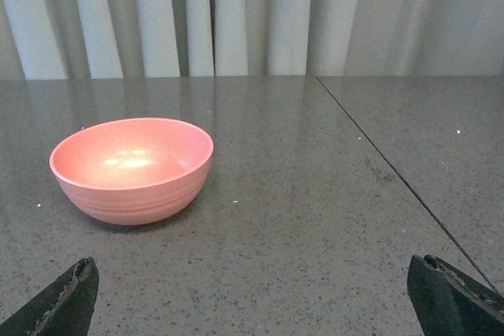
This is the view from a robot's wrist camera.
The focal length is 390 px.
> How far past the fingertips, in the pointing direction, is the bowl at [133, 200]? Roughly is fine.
16 cm
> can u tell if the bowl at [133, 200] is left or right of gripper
Left
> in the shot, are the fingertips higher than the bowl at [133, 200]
No
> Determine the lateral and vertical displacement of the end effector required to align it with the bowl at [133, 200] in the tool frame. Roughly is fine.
6 cm left, then 8 cm down
